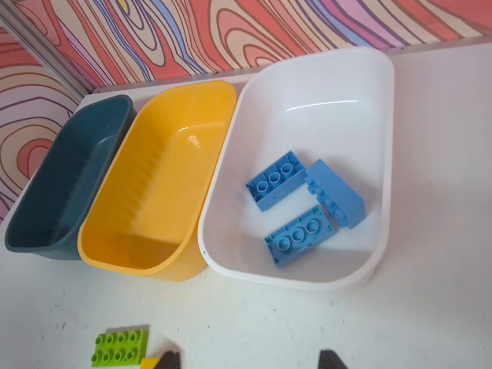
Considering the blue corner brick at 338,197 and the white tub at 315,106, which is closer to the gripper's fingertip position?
blue corner brick
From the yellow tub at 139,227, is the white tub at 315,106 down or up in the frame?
up
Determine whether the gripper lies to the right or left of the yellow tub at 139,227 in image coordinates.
right
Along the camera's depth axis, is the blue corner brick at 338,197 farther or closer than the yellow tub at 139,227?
closer
